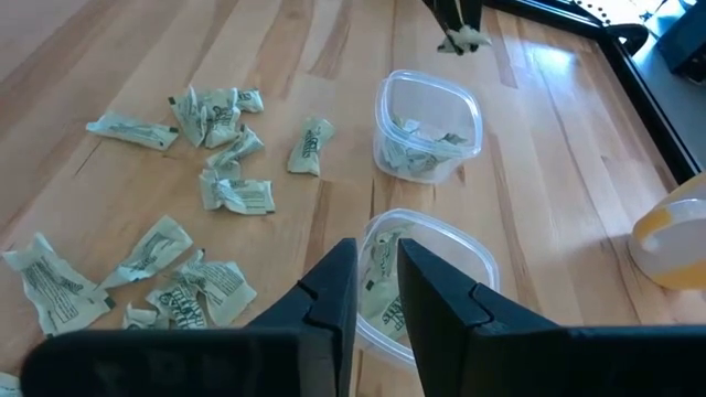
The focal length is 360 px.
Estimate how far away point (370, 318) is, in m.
0.228
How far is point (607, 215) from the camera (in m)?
0.349
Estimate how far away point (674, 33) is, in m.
2.705
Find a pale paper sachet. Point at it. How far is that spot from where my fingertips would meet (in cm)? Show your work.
Where the fingertips would meet: pixel (386, 258), depth ≈ 10.9 cm
Pale paper sachet: pixel (116, 126), depth ≈ 26.9 cm
Forward = object depth − fingertip depth = 26.9 − 10.9 = 16.0 cm
Right of the fingertips ≈ -18.7 cm
Down from the fingertips ≈ -7.2 cm
Total distance = √(forward² + right² + down²) = √(16.0² + (-18.7)² + (-7.2)²) = 25.6 cm
